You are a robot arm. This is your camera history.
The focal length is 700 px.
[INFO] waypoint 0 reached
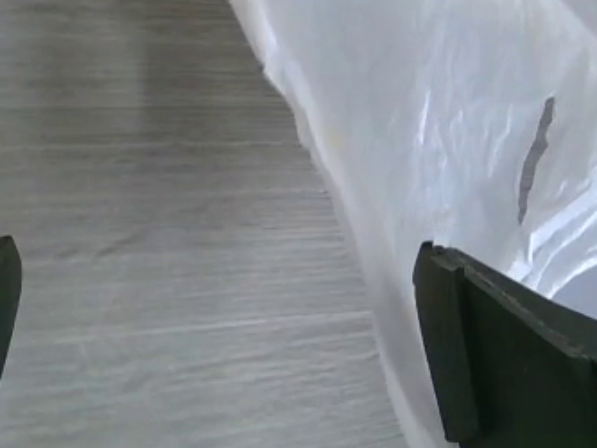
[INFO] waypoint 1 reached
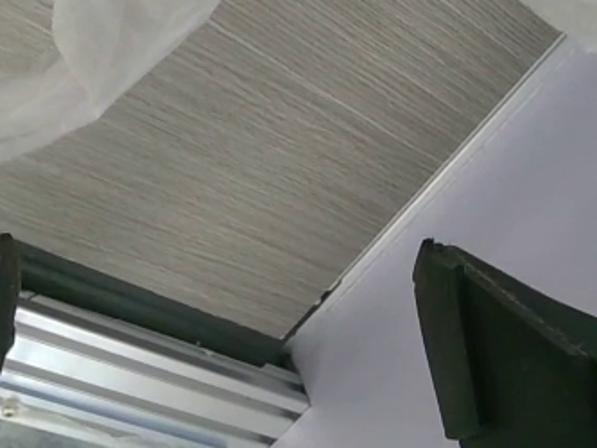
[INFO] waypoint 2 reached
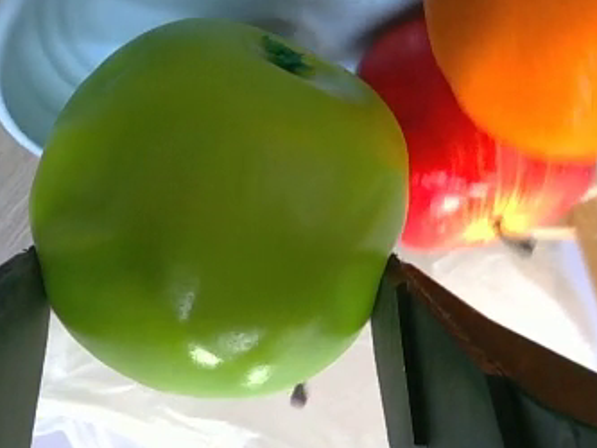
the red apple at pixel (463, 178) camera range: 20.6 cm
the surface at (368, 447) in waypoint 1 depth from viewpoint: 45.9 cm
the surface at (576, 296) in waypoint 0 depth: 33.2 cm
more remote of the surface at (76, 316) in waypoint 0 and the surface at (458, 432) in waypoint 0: the surface at (76, 316) in waypoint 0
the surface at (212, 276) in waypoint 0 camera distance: 26.1 cm
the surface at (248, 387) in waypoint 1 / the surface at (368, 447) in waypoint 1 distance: 8.7 cm
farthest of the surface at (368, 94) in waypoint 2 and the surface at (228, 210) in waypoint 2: the surface at (368, 94) in waypoint 2
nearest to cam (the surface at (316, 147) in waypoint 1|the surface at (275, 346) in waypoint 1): the surface at (316, 147) in waypoint 1
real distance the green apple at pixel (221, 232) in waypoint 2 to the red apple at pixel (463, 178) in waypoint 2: 11.1 cm
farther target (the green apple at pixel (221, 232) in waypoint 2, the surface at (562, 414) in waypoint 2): the green apple at pixel (221, 232) in waypoint 2
